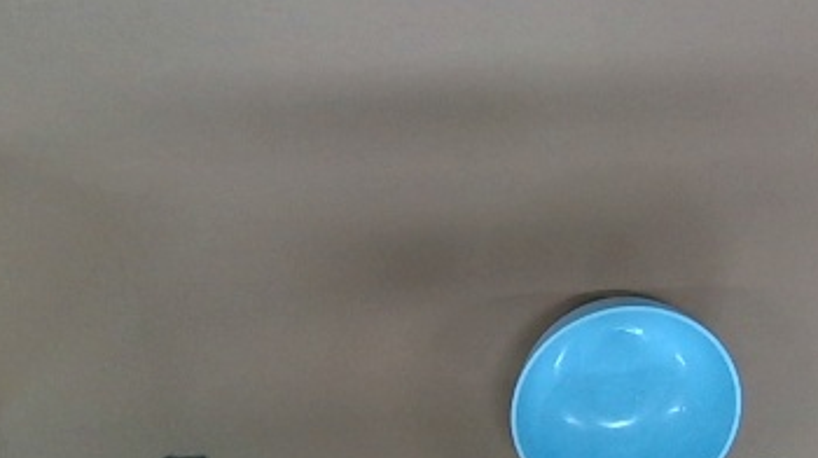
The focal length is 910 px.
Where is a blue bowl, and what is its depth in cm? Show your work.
Pixel: (629, 391)
Opposite edges: (528, 359), (723, 456)
Size in the image = sqrt((723 - 528)^2 + (456 - 359)^2) = 218 px
Physical size ≈ 12.8 cm
Depth = focal length * physical size / size in the image = 910 * 12.8 / 218 = 53.4 cm
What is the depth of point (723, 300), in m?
0.566
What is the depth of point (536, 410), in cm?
54.4
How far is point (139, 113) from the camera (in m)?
0.520
